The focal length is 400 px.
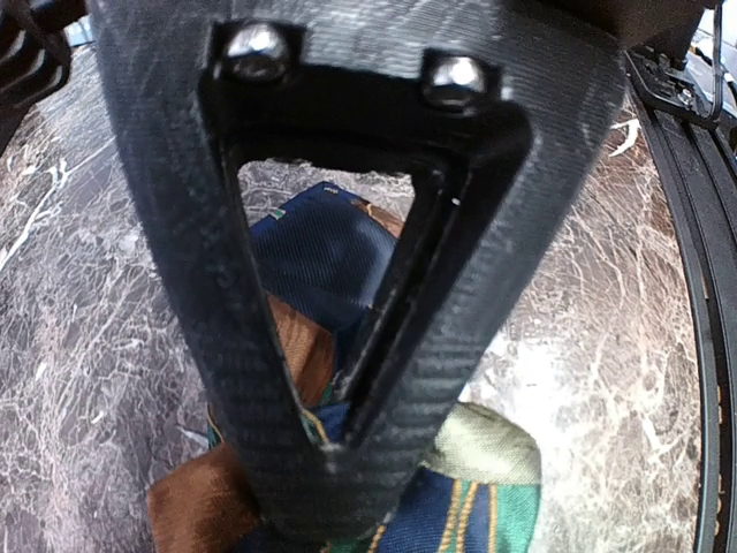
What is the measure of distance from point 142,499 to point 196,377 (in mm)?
46

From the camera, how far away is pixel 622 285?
0.133m

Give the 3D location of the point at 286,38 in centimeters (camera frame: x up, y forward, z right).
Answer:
(2.3, 3.3, -0.7)

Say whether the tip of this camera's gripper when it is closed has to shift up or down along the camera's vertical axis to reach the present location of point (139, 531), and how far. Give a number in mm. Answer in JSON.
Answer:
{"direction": "down", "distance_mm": 27}

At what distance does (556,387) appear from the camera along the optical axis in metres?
0.115

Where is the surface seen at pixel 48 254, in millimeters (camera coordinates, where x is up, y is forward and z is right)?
(12, 155, -155)

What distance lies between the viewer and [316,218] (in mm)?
141

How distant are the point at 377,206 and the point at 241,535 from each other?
4.82 inches

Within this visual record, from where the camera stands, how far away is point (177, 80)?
3.1 cm

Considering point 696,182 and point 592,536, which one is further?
point 696,182

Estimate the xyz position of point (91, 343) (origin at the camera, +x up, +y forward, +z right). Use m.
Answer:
(-0.026, 0.130, -0.105)

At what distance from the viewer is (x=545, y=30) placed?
0.112 ft

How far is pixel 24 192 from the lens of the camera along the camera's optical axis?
0.183 meters

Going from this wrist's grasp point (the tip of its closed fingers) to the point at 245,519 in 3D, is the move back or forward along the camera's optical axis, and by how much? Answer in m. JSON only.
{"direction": "back", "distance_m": 0.038}

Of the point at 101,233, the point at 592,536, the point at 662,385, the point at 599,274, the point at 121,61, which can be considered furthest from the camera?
the point at 101,233

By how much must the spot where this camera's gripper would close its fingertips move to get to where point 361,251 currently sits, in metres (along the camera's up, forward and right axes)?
(0.063, 0.042, -0.002)

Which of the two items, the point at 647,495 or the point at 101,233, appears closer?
the point at 647,495

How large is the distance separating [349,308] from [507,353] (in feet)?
0.178

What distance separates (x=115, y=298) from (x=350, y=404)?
130 mm

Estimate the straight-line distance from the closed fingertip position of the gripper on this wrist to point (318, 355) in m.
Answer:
0.042

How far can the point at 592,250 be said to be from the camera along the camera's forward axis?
142mm

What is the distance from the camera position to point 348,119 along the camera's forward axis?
45 millimetres

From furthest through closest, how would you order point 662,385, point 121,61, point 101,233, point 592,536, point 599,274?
point 101,233 > point 599,274 > point 662,385 > point 592,536 > point 121,61

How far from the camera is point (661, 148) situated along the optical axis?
178 millimetres

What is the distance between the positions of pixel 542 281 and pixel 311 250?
0.280ft

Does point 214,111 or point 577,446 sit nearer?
point 214,111
